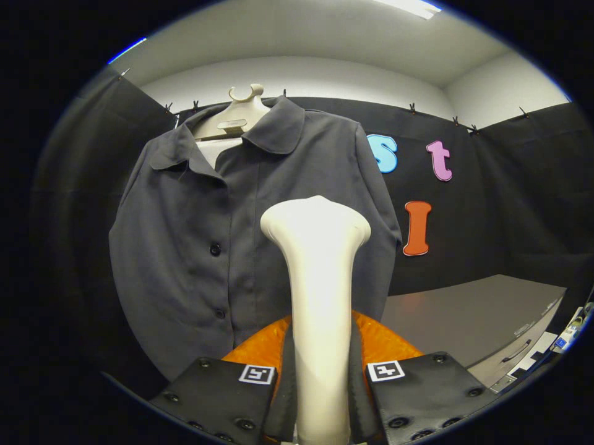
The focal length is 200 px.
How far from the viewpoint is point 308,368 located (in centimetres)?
8.0

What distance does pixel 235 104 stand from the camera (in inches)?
12.17

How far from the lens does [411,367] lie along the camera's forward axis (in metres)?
0.05

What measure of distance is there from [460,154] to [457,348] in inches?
55.52

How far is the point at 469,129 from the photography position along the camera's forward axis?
992 millimetres

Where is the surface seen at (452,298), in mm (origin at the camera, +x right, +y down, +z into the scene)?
(373, 213, 352)

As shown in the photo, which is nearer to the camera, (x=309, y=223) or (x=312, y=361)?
(x=312, y=361)

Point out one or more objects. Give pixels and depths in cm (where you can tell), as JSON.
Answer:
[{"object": "pale hanger", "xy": [236, 114]}, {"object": "steamer", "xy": [319, 296], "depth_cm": 10.9}, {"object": "black cloth wall", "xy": [508, 204]}, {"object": "grey table", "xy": [464, 315], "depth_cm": 26.9}, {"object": "shirt", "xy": [211, 247], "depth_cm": 24.6}]

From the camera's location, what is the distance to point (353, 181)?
26.3 centimetres

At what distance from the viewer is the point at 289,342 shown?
0.09 meters

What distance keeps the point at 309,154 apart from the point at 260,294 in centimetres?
22.2

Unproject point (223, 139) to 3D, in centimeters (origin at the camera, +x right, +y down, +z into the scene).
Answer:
(-12.2, -15.1, 28.6)

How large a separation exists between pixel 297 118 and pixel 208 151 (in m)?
0.14

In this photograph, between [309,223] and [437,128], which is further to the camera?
[437,128]

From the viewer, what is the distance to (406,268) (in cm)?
95.9

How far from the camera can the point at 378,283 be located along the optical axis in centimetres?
22.5

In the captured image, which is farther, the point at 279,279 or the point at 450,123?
the point at 450,123

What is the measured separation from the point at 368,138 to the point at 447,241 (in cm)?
83.9
